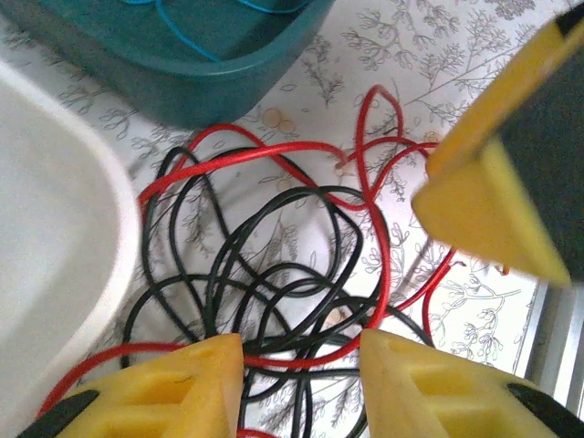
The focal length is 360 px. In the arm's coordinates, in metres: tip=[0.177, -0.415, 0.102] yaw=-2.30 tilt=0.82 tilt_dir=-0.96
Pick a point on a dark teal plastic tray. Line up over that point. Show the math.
Dark teal plastic tray: pixel (122, 43)
Spot straight below the gripper: (263, 348)
Gap right in the image ~ -0.060 m
Gap up in the image ~ 0.100 m
Image right, in the arm's axes = (cos(yaw), sin(yaw)) = (cos(-2.30), sin(-2.30)) = (-0.666, -0.746)
Image up, in the arm's axes = (-sin(yaw), cos(yaw)) = (0.746, -0.666)
Move = gap right * image right + gap up * image up = -0.060 * (-0.666, -0.746) + 0.100 * (0.746, -0.666) = (0.115, -0.022) m
Goal = tip + move = (0.177, -0.415) + (0.115, -0.022) = (0.292, -0.437) m
Distance to move = sqrt(0.115**2 + (-0.022)**2) = 0.117 m
Lined up to begin with (within 0.02 m)? 0.117 >= 0.02, so no
